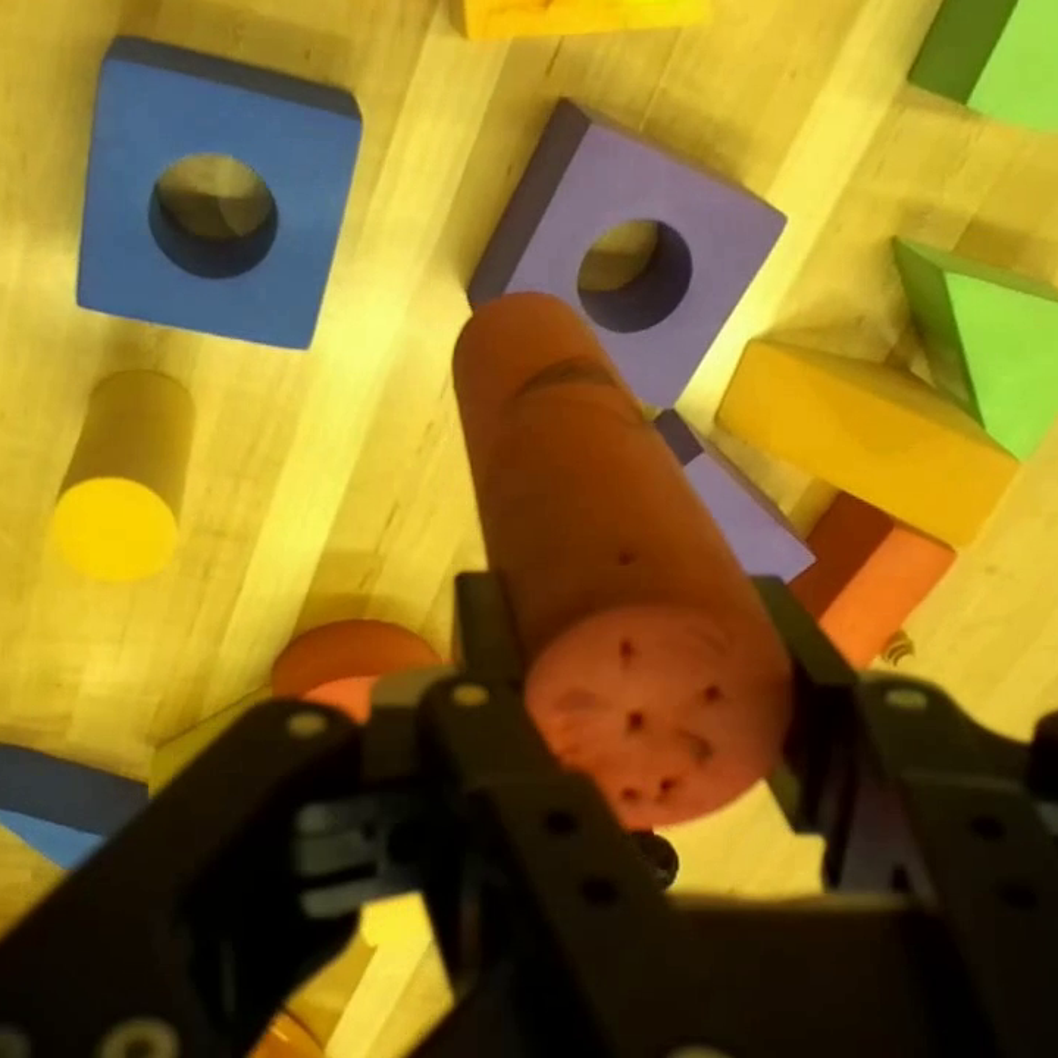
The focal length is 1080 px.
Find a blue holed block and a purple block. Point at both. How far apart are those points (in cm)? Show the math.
Blue holed block: at (185, 105), depth ≈ 30.2 cm
Purple block: at (603, 181), depth ≈ 32.8 cm
Difference across the image ≈ 12.2 cm
Depth difference = 32.8 - 30.2 = 2.6 cm
Total distance = sqrt(difference across the image^2 + depth difference^2) = sqrt(12.2^2 + 2.6^2) = 12.5 cm
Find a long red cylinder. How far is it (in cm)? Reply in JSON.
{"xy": [656, 692], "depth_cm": 13.7}
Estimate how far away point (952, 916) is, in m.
0.085
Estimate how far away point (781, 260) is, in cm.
39.0
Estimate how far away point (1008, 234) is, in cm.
39.6
